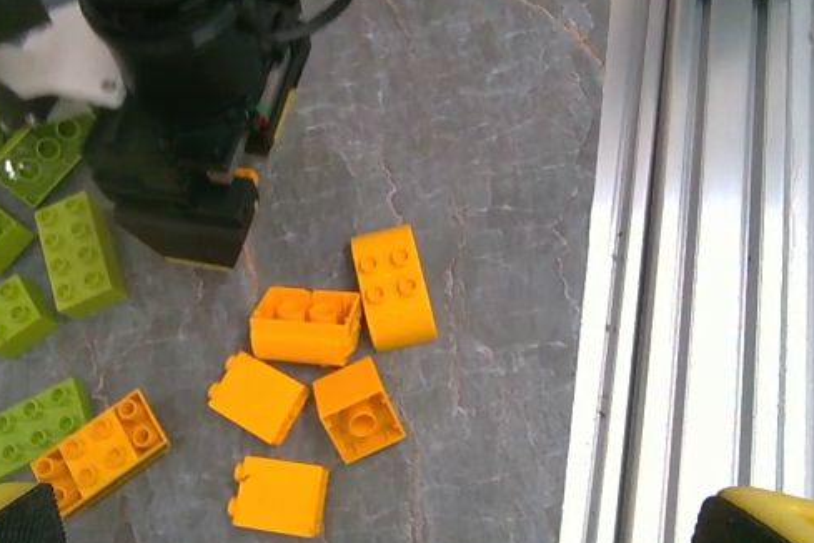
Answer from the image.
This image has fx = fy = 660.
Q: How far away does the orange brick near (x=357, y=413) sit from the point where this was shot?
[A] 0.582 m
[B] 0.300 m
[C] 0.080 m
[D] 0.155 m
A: [B] 0.300 m
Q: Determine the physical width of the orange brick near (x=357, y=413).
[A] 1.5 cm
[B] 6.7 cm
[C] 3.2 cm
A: [C] 3.2 cm
